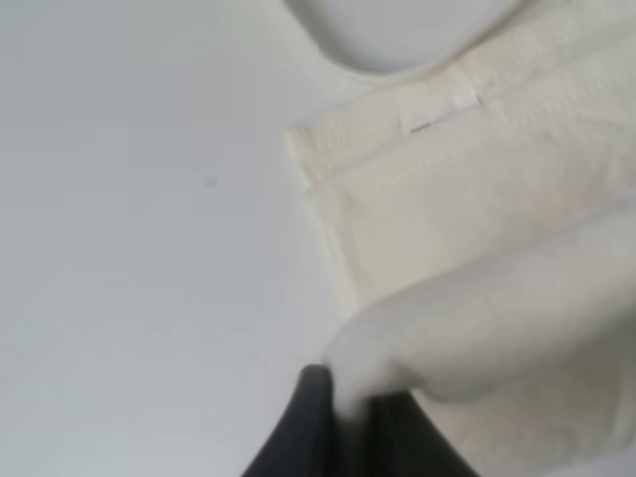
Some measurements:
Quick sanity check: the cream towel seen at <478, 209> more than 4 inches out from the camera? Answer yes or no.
yes
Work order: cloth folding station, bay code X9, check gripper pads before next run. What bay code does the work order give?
The bay code is X9.
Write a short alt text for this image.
A dark gripper at a cream cloth lying on a white surface.
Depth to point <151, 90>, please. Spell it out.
ten inches
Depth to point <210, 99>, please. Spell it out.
ten inches
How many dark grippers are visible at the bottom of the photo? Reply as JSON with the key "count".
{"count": 1}
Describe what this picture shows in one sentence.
A blurry close-up from above shows a cream-coloured cloth on a pale surface, with part of it lifted near a dark gripper at the bottom and a rounded white object at the top edge.
